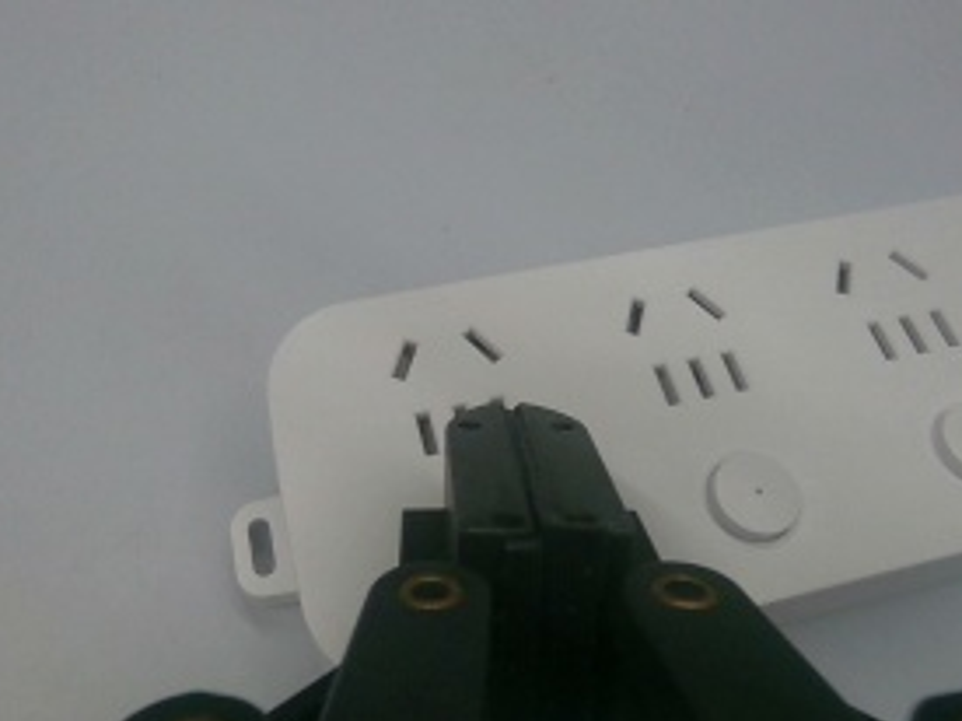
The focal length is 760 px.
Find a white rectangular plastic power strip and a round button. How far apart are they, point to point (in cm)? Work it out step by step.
White rectangular plastic power strip: pixel (862, 390), depth: about 13.0 cm
Round button: pixel (753, 491), depth: about 11.9 cm
Difference in the image plane: about 2.8 cm
Depth difference = 13.0 - 11.9 = 1.1 cm
Total distance = sqrt(difference in the image plane^2 + depth difference^2) = sqrt(2.8^2 + 1.1^2) = 3.0 cm
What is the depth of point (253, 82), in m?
0.20
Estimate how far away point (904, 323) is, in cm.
13.6
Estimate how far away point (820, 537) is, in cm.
11.8
